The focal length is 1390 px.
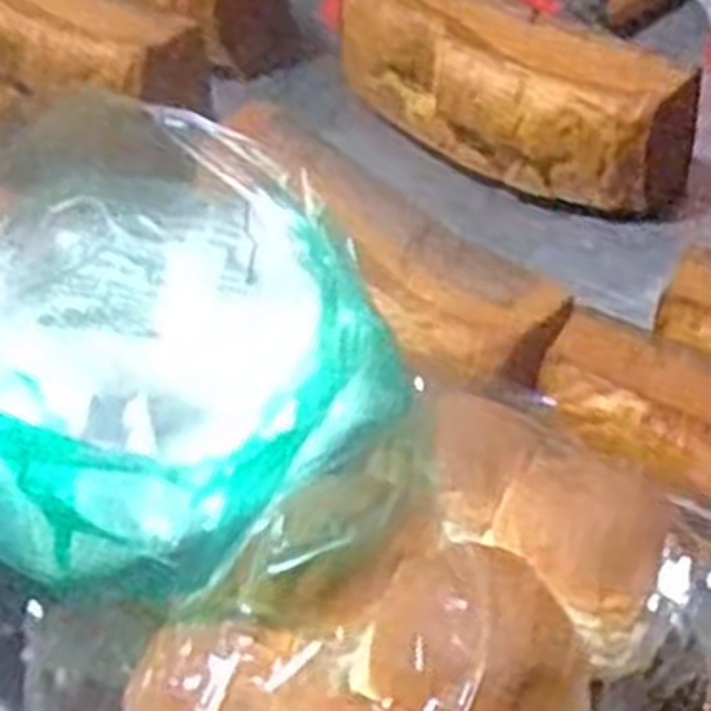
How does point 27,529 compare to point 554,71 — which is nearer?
point 27,529

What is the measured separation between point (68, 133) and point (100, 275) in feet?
0.175

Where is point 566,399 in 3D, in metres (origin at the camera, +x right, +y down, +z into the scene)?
(0.089, 0.019, 0.584)

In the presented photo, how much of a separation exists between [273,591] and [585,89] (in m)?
0.399

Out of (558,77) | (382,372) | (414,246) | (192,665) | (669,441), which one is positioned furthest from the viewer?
(558,77)

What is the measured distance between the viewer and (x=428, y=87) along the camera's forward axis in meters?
0.796

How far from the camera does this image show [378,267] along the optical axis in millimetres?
659

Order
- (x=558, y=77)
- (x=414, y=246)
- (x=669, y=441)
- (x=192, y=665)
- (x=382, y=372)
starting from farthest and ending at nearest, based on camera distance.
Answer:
1. (x=558, y=77)
2. (x=414, y=246)
3. (x=669, y=441)
4. (x=382, y=372)
5. (x=192, y=665)

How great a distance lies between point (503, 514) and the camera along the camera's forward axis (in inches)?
18.35

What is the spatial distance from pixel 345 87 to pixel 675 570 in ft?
1.639

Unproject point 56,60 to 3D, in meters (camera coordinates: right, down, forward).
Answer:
(-0.162, -0.160, 0.781)

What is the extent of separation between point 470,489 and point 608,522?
0.157 ft

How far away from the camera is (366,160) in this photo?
31.56 inches

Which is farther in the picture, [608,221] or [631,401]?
[608,221]

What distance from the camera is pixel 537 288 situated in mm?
641

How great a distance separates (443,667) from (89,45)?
1.554 ft

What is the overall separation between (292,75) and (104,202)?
416 mm

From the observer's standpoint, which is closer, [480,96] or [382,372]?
[382,372]

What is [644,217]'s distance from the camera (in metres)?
0.770

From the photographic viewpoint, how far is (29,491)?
0.457 meters

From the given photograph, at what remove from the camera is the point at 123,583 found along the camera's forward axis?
483 mm

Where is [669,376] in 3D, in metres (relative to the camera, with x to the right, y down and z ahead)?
(0.133, 0.009, 0.587)

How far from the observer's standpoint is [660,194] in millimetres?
767
